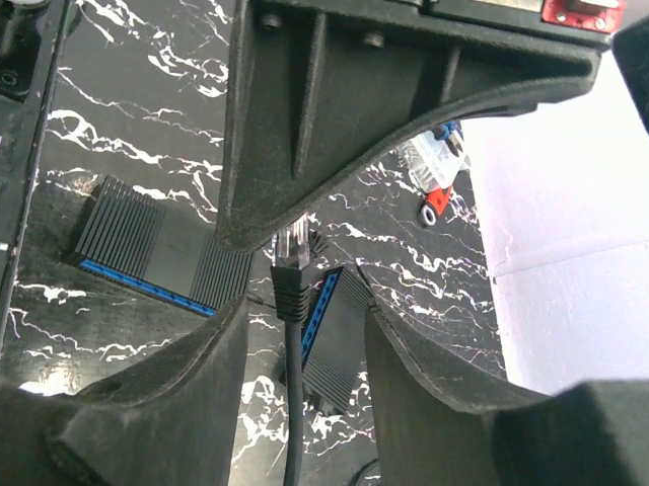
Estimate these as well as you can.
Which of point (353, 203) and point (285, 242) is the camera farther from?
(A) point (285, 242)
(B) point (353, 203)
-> (B) point (353, 203)
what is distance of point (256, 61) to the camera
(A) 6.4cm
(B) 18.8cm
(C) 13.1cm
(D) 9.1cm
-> (C) 13.1cm
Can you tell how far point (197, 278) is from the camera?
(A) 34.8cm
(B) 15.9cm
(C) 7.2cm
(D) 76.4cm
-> (A) 34.8cm
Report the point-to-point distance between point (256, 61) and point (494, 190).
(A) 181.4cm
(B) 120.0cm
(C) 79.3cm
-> (C) 79.3cm
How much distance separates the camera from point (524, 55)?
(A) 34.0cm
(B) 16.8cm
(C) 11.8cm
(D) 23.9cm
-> (C) 11.8cm
